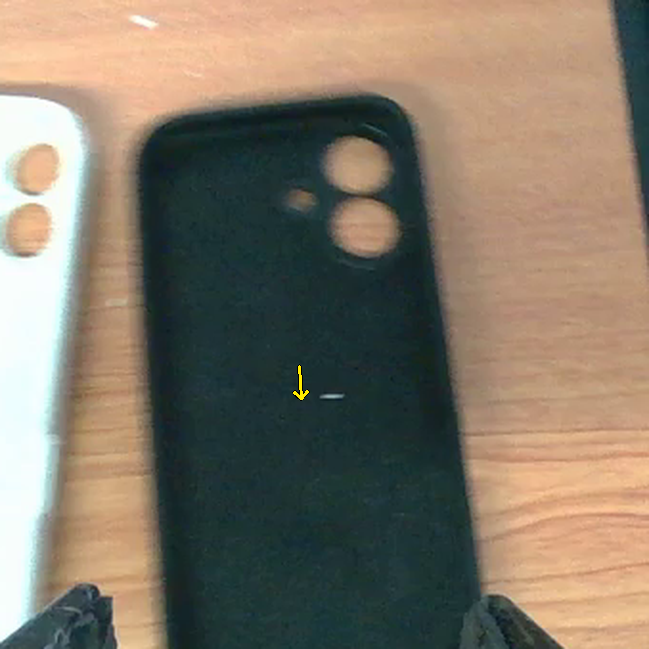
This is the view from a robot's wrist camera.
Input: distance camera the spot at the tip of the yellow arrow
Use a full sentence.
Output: Seen from the camera, the spot at the tip of the yellow arrow lies at a depth of 19.2 centimetres.
